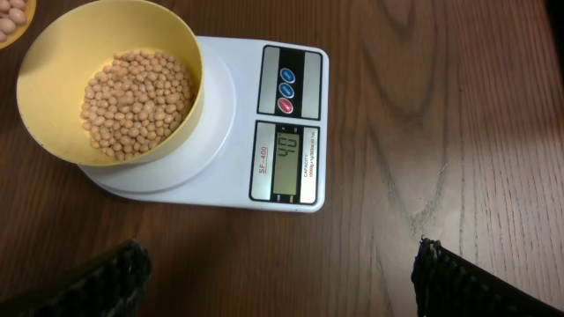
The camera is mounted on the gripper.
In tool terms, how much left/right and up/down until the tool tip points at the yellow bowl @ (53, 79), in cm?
left by 16.2, up by 3.4

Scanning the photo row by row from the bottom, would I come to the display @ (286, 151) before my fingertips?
No

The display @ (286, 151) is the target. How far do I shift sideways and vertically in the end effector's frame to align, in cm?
right by 0.3, down by 2.9

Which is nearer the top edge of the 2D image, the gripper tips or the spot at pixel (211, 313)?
The gripper tips

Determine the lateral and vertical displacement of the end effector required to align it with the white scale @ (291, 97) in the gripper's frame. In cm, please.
right by 0.7, up by 0.9

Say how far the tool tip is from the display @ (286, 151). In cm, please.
15.2

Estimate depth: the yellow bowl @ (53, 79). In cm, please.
20.0

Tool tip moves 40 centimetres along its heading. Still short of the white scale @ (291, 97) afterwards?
No

